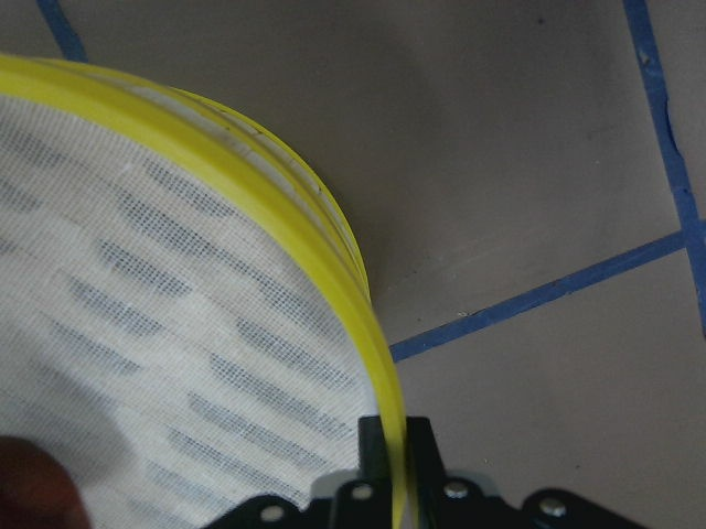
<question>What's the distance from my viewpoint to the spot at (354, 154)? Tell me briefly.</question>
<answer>In camera coordinates, the spot at (354, 154) has a depth of 245 millimeters.</answer>
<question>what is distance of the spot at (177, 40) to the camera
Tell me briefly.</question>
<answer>The estimated depth of the spot at (177, 40) from the camera is 228 millimeters.</answer>
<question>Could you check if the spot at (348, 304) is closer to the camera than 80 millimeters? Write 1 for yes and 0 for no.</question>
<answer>0</answer>
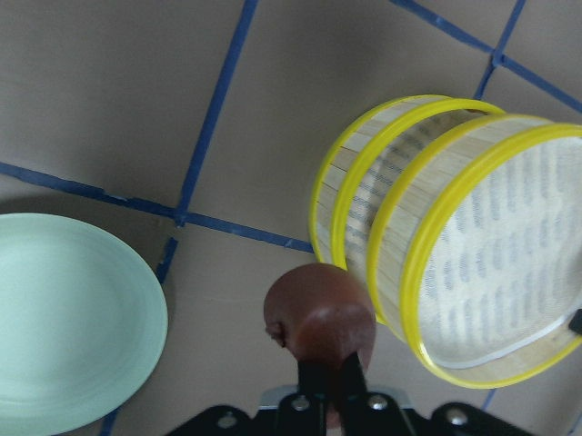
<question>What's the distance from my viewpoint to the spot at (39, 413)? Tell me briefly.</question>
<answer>In camera coordinates, the spot at (39, 413) has a depth of 364 millimeters.</answer>
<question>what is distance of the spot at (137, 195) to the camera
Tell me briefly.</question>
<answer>The estimated depth of the spot at (137, 195) from the camera is 349 millimeters.</answer>
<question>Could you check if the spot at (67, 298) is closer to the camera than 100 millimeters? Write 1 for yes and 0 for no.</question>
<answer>0</answer>
